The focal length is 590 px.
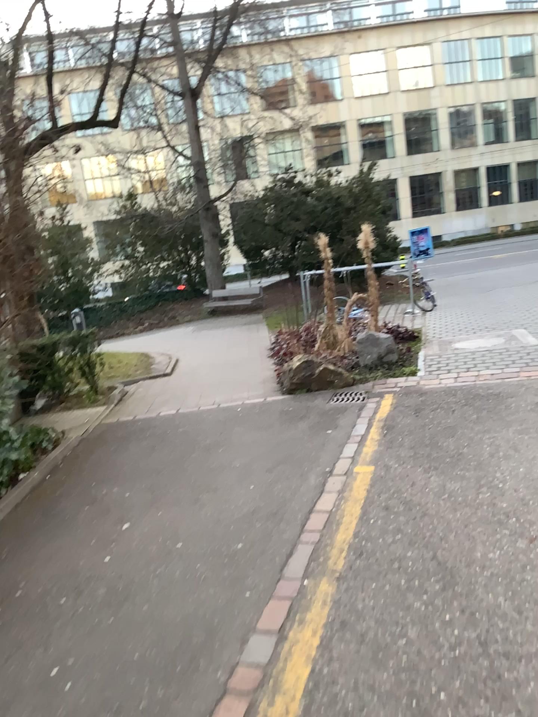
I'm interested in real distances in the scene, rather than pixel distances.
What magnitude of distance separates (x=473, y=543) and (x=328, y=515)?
0.88 meters

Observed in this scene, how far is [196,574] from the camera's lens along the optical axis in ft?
9.87

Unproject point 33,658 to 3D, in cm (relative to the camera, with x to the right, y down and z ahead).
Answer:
(-98, 129, 248)

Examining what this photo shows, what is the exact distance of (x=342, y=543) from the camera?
3131 mm

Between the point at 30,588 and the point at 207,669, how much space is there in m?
1.26

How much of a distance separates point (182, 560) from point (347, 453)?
1.74m

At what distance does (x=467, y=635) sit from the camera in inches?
88.3

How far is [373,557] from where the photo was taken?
2938mm

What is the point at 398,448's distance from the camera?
4.46 meters

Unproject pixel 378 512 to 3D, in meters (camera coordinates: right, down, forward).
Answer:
(0.64, 0.94, 3.44)

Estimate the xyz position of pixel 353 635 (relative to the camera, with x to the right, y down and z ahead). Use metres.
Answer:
(0.34, 1.13, 2.36)

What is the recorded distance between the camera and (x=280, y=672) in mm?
2225

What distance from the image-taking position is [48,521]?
154 inches

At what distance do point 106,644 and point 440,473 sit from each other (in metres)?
2.29

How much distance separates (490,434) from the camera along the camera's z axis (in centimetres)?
444

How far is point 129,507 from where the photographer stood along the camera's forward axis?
13.2 ft
